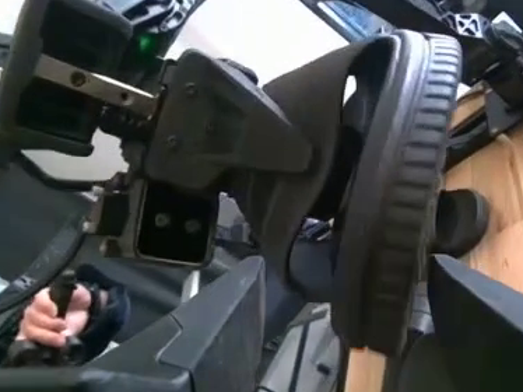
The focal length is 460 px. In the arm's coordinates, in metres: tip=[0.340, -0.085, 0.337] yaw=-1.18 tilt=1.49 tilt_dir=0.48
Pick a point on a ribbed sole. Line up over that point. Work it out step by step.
Ribbed sole: pixel (396, 184)
Going straight down, the gripper lands: below the picture
Offset right in the picture ≈ 0.019 m
Offset up in the picture ≈ 0.020 m
Picture right, in the arm's axes = (cos(yaw), sin(yaw)) = (cos(-1.18), sin(-1.18)) = (0.381, -0.925)
Picture up, in the arm's axes = (-sin(yaw), cos(yaw)) = (0.925, 0.381)
Move = offset right × picture right + offset up × picture up = 0.019 × (0.381, -0.925) + 0.020 × (0.925, 0.381) = (0.026, -0.010) m
New position = tip + move = (0.340, -0.085) + (0.026, -0.010) = (0.366, -0.095) m
Length of the move = √(0.026² + (-0.010)²) = 0.028 m
Already lined up (within 0.02 m)? 0.028 ≥ 0.02, so no
